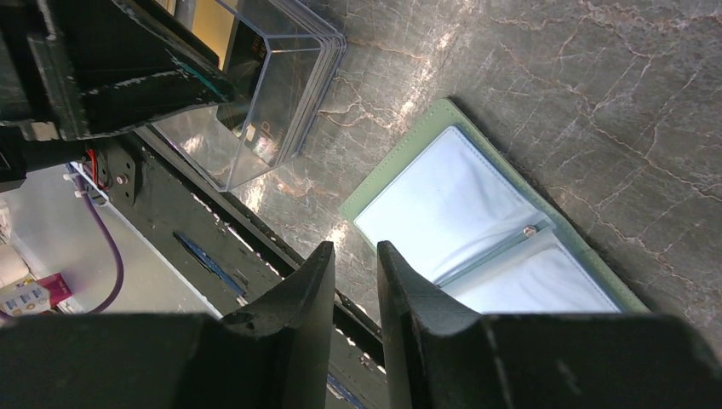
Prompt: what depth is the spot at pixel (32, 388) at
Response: approximately 3.0 cm

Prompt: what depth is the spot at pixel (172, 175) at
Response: approximately 34.2 cm

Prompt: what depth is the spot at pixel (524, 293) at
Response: approximately 19.0 cm

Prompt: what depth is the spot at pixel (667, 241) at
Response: approximately 15.9 cm

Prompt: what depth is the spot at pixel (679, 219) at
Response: approximately 15.4 cm

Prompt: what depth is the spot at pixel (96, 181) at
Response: approximately 39.6 cm

